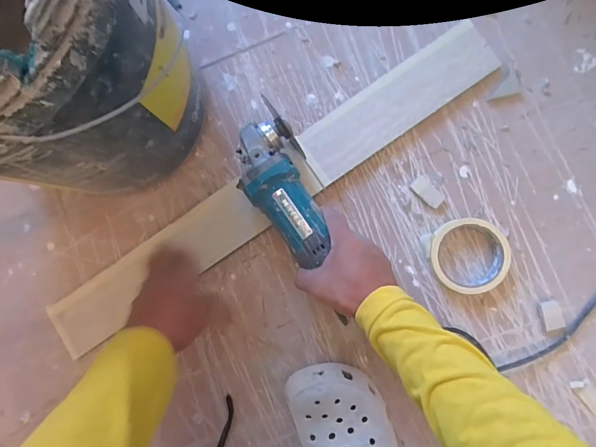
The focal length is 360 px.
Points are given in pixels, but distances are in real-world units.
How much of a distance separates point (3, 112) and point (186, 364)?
1.260 ft

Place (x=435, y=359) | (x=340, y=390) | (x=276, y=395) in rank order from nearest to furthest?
(x=435, y=359)
(x=340, y=390)
(x=276, y=395)

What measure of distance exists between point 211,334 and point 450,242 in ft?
1.152

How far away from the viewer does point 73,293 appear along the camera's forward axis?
0.516 m

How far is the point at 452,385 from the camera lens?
305 mm

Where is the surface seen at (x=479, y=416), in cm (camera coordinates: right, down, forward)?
(14.2, 15.2, 28.6)

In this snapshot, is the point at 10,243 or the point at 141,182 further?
the point at 10,243

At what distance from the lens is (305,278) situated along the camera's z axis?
1.363ft

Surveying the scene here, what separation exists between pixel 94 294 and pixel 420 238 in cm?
46.2

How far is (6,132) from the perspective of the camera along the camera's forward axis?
0.777 feet

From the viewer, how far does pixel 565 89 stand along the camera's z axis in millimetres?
489

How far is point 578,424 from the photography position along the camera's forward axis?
463mm

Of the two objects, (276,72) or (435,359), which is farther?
(276,72)

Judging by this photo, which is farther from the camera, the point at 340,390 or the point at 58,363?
the point at 58,363

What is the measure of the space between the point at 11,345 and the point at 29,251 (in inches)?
5.53

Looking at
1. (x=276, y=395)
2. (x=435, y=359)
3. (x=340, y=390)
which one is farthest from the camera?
(x=276, y=395)

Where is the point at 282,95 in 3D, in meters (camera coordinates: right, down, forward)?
(-0.023, -0.185, 0.527)

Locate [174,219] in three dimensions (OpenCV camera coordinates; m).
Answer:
(-0.174, -0.006, 0.516)

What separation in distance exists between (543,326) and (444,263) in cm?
14.4

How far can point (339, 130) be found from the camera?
0.502 metres

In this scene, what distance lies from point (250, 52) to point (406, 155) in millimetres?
270

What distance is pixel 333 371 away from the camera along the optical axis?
0.457 m

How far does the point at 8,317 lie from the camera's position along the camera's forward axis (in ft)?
1.771
